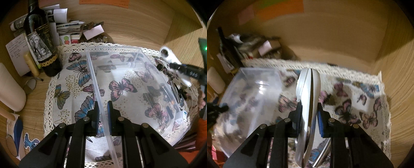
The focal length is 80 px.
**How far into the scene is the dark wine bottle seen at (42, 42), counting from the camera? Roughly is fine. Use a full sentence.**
The depth of the dark wine bottle seen at (42, 42) is 13 centimeters.

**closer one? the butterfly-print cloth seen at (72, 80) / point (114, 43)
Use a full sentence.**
The nearer to the camera, of the butterfly-print cloth seen at (72, 80) and point (114, 43), is the butterfly-print cloth seen at (72, 80).

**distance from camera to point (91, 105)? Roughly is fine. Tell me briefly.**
The photo places point (91, 105) at a depth of 17 centimeters.

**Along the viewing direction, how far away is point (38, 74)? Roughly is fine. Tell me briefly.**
In camera coordinates, point (38, 74) has a depth of 22 centimeters.

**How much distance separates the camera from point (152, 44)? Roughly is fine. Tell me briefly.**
The distance from the camera to point (152, 44) is 38 centimeters.

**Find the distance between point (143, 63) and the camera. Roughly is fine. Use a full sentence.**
Seen from the camera, point (143, 63) lies at a depth of 20 centimeters.

